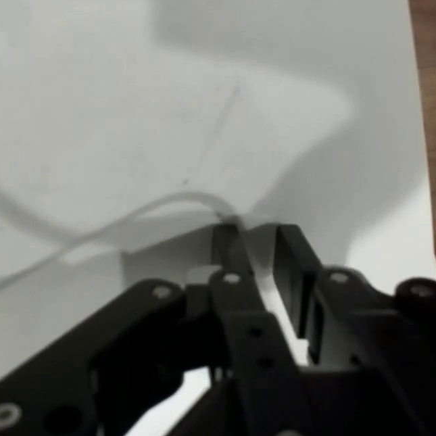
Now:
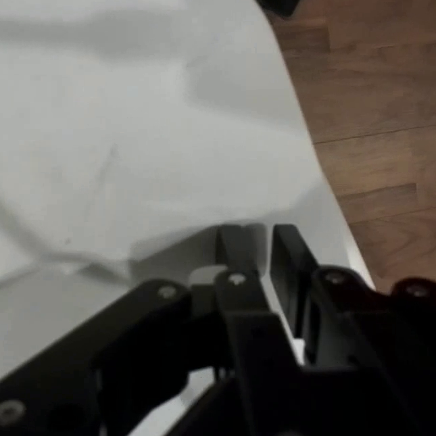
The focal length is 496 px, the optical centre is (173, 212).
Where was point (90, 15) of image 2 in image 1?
out of view
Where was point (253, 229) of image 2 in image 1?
moved
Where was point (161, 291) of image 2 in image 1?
on the gripper
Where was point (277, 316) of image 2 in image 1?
on the gripper
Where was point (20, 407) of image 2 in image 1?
on the gripper
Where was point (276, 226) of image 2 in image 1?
moved
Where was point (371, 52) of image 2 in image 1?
out of view
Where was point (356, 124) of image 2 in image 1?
hidden
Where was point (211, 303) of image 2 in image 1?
on the gripper
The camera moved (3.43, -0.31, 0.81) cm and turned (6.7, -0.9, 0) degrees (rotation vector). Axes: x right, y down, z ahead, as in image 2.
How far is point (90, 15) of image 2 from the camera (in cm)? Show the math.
Same point in image 1: out of view, so can't triangulate
Depth by eye ≈ 16.3 cm
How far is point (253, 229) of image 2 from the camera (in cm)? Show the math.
Same point in image 1: it moved, so can't triangulate
Depth by eye ≈ 16.6 cm
